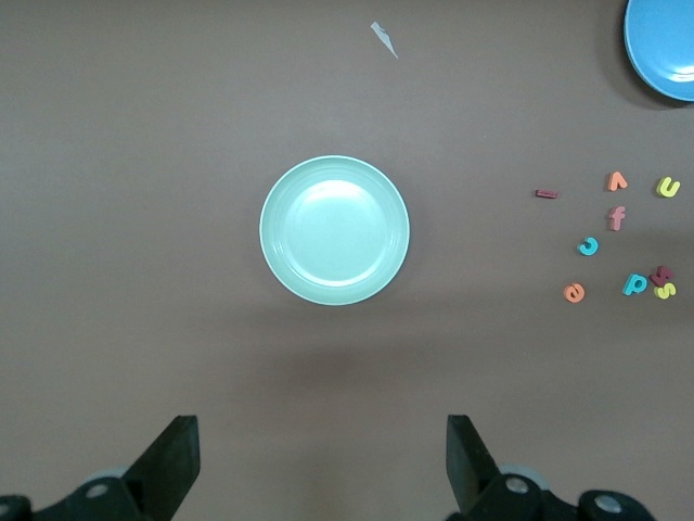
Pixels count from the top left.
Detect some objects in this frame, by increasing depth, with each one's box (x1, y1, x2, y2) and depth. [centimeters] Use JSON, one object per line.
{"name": "colorful plastic letter", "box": [608, 171, 628, 191], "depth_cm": 56.7}
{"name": "colorful plastic letter", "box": [656, 177, 681, 198], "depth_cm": 57.0}
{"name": "colorful plastic letter", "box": [609, 206, 626, 231], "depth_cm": 57.3}
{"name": "mint green plate", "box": [259, 155, 410, 305], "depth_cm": 57.4}
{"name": "colorful plastic letter", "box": [578, 237, 599, 256], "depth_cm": 58.0}
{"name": "colorful plastic letter", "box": [650, 266, 673, 288], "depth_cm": 58.4}
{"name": "colorful plastic letter", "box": [622, 274, 647, 296], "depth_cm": 58.6}
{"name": "colorful plastic letter", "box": [654, 282, 677, 300], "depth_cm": 58.7}
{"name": "colorful plastic letter", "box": [564, 283, 586, 303], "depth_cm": 59.1}

